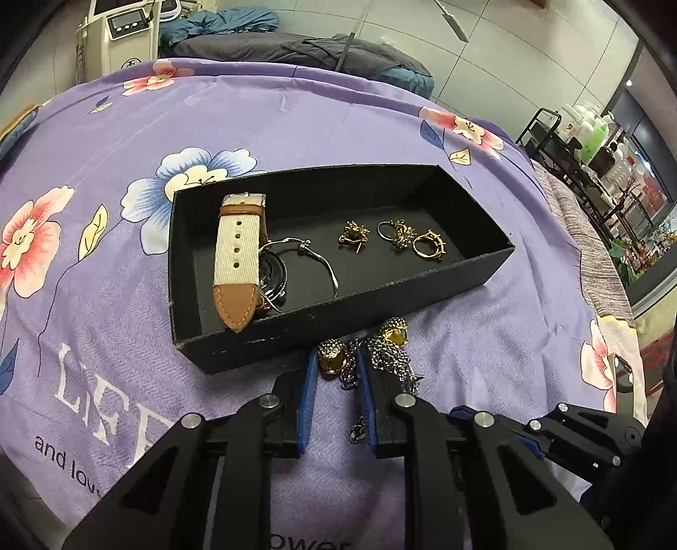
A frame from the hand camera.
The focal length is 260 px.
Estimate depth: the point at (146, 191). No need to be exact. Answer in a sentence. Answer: The distance from the camera to the point at (146, 191) is 17cm.
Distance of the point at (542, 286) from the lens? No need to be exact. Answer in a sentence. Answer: The point at (542, 286) lies at roughly 18cm from the camera.
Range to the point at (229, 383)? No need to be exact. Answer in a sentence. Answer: The estimated depth of the point at (229, 383) from the camera is 11cm.
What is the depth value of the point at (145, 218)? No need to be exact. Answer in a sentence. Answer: From the lens, the point at (145, 218) is about 15cm away.
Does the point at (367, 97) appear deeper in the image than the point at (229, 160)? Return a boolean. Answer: true
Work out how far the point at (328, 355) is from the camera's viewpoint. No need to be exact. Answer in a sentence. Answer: The photo places the point at (328, 355) at a depth of 12cm.
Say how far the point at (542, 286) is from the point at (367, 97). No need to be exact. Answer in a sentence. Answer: The real-world distance between the point at (542, 286) and the point at (367, 97) is approximately 36cm.
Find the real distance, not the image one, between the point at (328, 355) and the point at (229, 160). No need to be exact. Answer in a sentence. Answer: The real-world distance between the point at (328, 355) and the point at (229, 160) is approximately 20cm.
